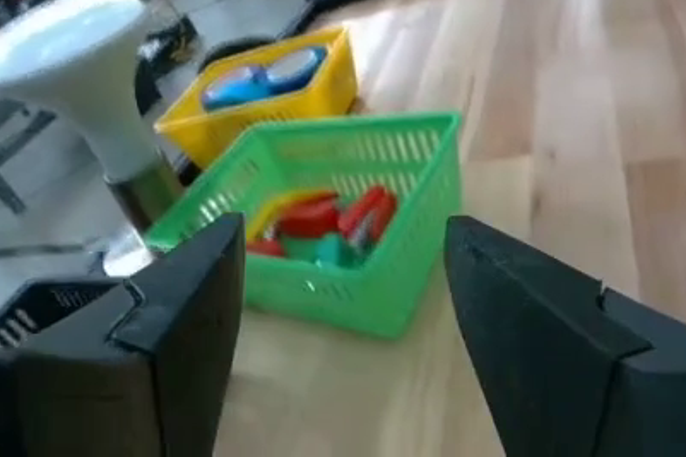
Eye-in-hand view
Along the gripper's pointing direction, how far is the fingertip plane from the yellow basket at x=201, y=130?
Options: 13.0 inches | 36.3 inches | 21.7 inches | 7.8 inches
13.0 inches
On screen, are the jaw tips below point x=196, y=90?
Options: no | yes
yes
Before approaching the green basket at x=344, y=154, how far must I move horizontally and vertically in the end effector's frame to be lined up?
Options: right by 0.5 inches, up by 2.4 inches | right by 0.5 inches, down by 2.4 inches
right by 0.5 inches, down by 2.4 inches
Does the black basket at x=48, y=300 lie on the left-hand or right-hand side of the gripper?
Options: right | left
left
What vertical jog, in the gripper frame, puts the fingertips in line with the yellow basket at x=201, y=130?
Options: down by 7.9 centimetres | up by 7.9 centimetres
down by 7.9 centimetres
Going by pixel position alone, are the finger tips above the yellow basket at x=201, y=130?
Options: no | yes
no
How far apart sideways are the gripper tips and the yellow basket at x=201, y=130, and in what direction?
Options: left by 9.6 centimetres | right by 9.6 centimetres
left by 9.6 centimetres
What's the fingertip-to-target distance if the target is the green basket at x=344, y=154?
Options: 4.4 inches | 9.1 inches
9.1 inches
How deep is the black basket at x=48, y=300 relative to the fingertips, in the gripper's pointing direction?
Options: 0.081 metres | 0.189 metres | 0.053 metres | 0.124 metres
0.189 metres
